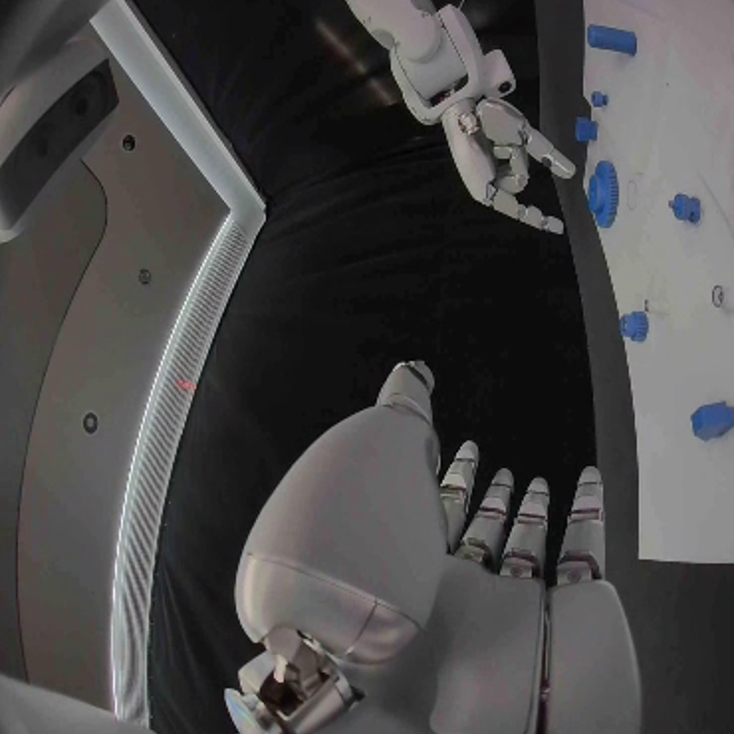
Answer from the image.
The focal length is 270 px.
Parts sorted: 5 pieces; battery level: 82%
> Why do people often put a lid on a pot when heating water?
A lid traps heat and steam, so the water boils sooner.
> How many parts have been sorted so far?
5 pieces
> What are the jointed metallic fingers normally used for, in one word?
Grasping
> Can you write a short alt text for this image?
Two robot hands over a dark surface, beside a white table with small blue parts on it.
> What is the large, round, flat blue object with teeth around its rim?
It is a blue gear.
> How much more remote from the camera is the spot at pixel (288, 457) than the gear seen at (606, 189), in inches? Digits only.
23.8
